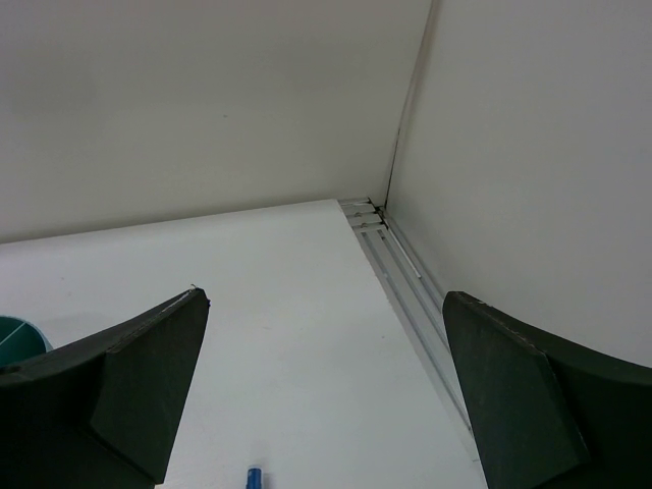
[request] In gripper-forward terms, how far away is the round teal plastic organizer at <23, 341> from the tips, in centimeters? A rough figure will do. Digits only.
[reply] 10
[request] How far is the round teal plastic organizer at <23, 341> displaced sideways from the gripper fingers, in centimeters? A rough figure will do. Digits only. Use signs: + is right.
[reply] -30
